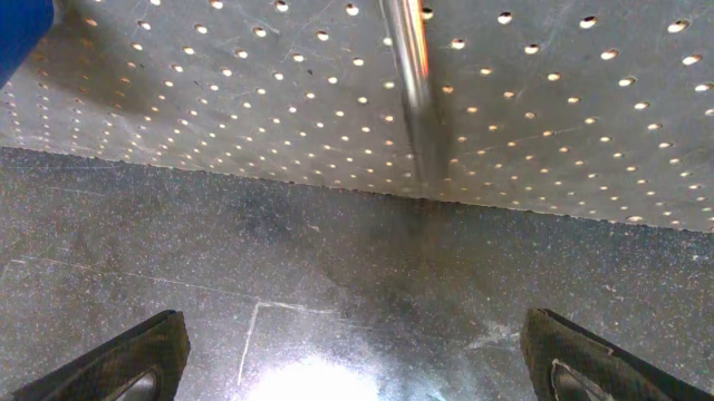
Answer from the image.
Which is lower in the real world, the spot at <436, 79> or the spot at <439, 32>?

Of the spot at <436, 79> and the spot at <439, 32>, the spot at <436, 79> is lower.

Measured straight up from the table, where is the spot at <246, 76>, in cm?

Measured up from the table, the spot at <246, 76> is at 12.8 cm.

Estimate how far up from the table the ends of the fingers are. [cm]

To bring its tips level with the table, the hand must descend 17.2 cm.

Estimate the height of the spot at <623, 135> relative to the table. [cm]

The spot at <623, 135> is 10.9 cm above the table.

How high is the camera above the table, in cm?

The lens's height over the table is 27.5 cm.

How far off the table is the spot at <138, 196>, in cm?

Relative to the table, the height of the spot at <138, 196> is 0.0 cm.

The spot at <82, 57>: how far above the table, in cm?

The spot at <82, 57> is 13.3 cm above the table.

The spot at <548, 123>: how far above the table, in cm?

Relative to the table, the height of the spot at <548, 123> is 11.2 cm.

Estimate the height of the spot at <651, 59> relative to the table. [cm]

Measured up from the table, the spot at <651, 59> is at 15.6 cm.

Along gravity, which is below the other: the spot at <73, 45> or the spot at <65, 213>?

The one that's lower is the spot at <65, 213>.

